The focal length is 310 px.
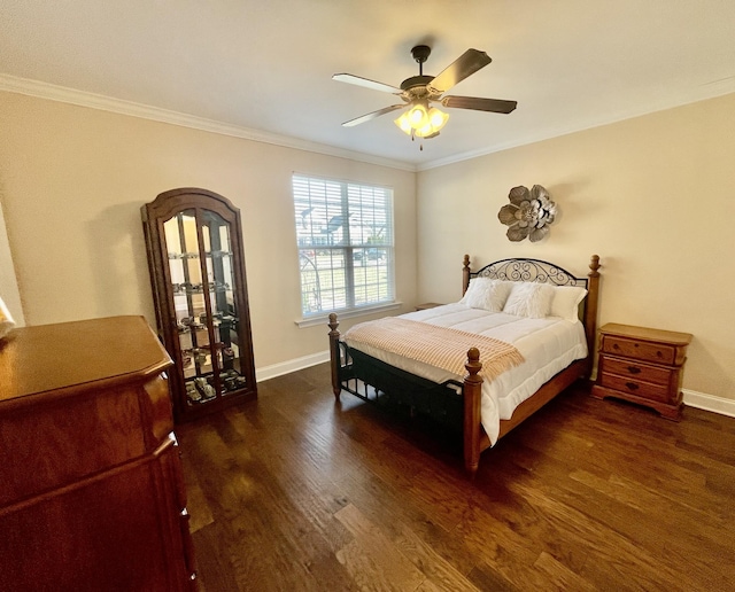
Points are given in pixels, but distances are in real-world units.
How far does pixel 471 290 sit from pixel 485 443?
2091 mm

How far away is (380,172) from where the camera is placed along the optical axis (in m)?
4.36

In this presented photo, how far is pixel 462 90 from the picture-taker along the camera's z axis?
8.09 feet

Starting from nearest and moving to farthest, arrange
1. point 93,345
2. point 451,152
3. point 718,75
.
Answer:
1. point 93,345
2. point 718,75
3. point 451,152

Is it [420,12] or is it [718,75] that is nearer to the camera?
[420,12]

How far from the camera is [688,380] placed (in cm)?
276

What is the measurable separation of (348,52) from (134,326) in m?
1.92

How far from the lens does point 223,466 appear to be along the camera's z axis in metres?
2.14

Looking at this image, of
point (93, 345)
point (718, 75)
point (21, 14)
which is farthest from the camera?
point (718, 75)

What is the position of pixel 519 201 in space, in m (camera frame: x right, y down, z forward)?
(1.74, -1.09, 3.61)

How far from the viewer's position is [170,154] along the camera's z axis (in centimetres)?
279

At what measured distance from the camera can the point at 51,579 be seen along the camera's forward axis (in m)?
0.66

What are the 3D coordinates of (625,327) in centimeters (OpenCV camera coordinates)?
(243, 30, 297)

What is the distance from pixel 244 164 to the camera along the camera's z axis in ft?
10.5

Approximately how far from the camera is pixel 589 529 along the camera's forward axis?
63.5 inches

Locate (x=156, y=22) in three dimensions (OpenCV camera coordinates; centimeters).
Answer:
(-109, -142, 163)

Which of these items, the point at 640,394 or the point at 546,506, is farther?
the point at 640,394

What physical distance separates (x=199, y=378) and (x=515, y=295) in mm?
3261

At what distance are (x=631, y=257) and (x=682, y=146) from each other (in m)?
0.97

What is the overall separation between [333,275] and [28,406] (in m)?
3.48

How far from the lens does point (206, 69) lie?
2.06 m

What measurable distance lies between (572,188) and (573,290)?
3.57ft

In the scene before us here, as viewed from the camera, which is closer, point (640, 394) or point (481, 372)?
point (481, 372)
